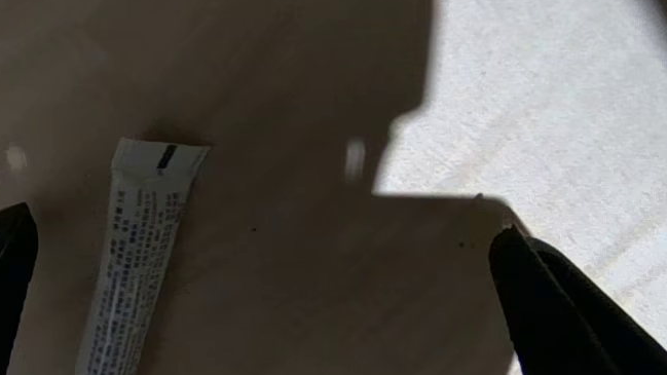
the spot at (x=590, y=70) camera distance (centimetres): 13.9
further back: the spot at (x=291, y=14) or the spot at (x=439, y=341): spot at (x=439, y=341)
the tube at (x=136, y=293) depth value (centimetres): 13.2
distance camera to the spot at (x=115, y=348) (centimetres): 13.5
the spot at (x=415, y=163) distance from the tube at (x=136, y=293) (centimetres): 6.2
